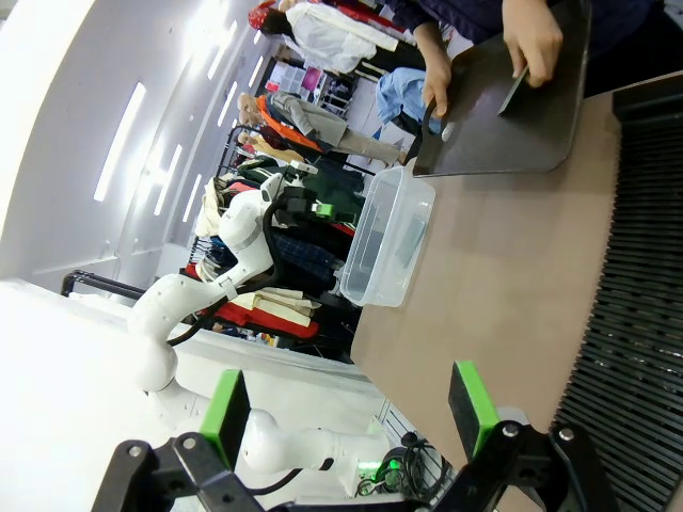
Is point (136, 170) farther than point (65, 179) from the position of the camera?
Yes

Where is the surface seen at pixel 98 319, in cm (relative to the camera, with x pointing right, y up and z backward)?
(-127.7, -28.7, -172.6)

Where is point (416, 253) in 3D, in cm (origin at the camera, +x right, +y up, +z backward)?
(16.8, 2.6, -85.6)

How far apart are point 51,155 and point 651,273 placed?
8.869 feet

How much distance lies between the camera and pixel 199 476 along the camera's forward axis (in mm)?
92

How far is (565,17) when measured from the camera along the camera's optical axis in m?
0.399

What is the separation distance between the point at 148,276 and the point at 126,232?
1.776 m

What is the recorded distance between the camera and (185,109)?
4733mm

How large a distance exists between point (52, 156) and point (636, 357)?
2718 millimetres

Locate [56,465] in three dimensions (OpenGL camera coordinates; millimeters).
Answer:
(-1685, -1183, -1584)

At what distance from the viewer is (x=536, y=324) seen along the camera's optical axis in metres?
0.468

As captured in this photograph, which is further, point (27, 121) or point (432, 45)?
point (27, 121)

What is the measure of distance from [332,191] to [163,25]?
2536mm

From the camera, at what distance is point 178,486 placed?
100 mm

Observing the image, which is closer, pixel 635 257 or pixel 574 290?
pixel 635 257

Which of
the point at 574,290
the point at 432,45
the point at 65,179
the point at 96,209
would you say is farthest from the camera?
the point at 96,209

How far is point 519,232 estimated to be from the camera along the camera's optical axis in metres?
0.554

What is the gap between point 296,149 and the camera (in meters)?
3.511

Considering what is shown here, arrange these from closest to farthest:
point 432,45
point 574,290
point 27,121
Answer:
1. point 574,290
2. point 432,45
3. point 27,121

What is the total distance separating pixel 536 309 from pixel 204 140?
7.120 meters

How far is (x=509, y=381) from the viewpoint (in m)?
0.483

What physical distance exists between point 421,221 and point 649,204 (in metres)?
0.550

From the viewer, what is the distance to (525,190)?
56.2cm
